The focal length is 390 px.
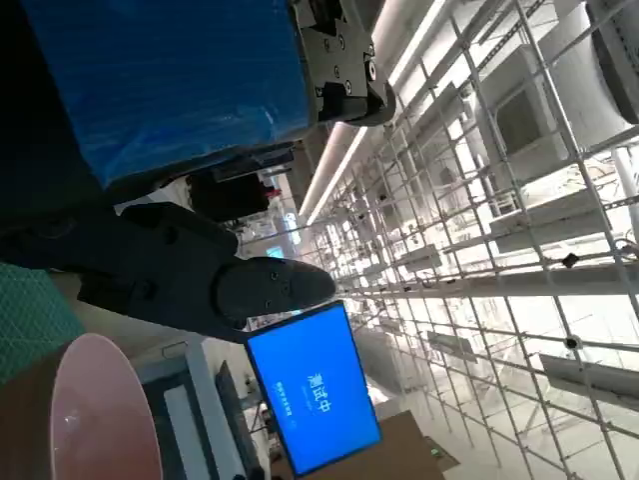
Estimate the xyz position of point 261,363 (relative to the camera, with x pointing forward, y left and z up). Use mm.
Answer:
(1285, 188, -397)

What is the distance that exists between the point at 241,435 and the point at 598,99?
257.1 cm

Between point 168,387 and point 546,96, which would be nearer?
point 168,387

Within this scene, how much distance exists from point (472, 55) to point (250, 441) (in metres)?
3.265

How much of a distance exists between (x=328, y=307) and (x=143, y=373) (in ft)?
2.034

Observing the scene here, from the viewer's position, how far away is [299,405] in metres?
1.335

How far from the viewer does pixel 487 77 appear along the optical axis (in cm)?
305.2

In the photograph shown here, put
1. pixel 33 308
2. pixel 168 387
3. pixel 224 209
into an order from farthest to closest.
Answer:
pixel 224 209 > pixel 168 387 > pixel 33 308

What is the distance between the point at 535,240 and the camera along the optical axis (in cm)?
304.9

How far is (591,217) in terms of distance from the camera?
253.0cm

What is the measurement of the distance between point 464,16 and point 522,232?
1.795 meters

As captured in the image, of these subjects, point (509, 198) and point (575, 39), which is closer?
point (575, 39)

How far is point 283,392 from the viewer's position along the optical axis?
1.313 meters

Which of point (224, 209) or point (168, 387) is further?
point (224, 209)

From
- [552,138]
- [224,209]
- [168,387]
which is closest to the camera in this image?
[168,387]

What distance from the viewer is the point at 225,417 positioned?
113.7cm

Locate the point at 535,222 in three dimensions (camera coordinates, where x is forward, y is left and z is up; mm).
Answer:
(3011, -1682, 155)

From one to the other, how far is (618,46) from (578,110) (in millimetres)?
393

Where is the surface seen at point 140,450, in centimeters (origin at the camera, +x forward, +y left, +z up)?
(38.9, 17.9, -20.9)

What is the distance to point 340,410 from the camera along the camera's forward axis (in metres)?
1.390

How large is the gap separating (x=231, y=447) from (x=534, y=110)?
9.240 feet

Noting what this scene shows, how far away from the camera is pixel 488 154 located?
3272mm

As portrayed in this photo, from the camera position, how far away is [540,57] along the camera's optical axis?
2.499 meters
